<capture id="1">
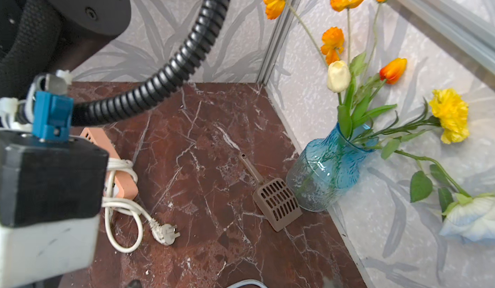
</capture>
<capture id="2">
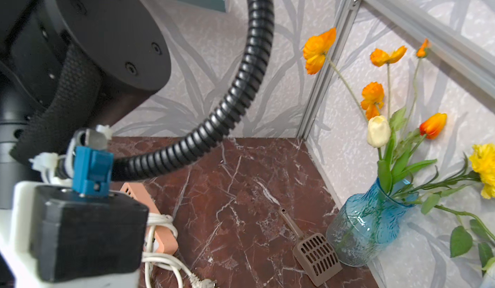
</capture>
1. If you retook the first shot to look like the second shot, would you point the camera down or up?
up
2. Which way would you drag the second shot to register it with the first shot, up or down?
up
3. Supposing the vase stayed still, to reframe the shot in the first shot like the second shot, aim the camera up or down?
up
